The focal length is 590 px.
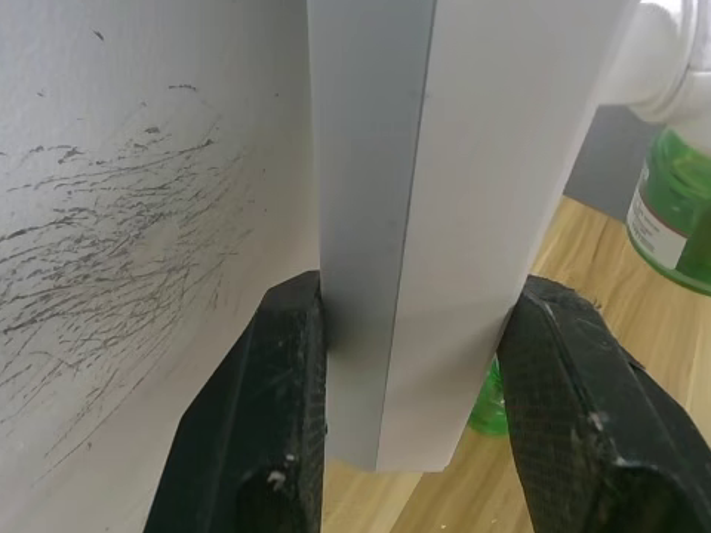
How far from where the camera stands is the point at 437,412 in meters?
0.103

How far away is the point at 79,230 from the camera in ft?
0.269

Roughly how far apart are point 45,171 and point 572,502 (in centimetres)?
7.4

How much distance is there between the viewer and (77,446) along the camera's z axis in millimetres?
108

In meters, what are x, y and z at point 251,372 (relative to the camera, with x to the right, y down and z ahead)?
(-0.012, 0.012, 0.069)

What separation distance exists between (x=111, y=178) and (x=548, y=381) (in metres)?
0.064

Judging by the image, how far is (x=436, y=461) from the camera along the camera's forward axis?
120mm

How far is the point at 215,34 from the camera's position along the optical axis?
0.266 feet

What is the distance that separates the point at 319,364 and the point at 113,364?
0.156ft

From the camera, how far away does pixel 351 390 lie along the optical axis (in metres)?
0.098

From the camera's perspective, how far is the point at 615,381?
65 millimetres

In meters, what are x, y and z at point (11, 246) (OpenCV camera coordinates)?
(-0.044, -0.003, 0.074)

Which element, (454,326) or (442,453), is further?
(442,453)

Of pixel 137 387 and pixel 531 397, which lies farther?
pixel 137 387

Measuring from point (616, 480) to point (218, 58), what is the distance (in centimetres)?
7.4

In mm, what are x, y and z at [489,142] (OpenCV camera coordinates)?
(14, -13, 61)

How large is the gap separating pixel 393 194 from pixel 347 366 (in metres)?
0.037

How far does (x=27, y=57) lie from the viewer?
6.3 cm

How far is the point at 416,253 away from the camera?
7.2 centimetres

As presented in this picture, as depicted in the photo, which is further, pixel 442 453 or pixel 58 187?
pixel 442 453

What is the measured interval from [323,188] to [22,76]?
3.5 centimetres
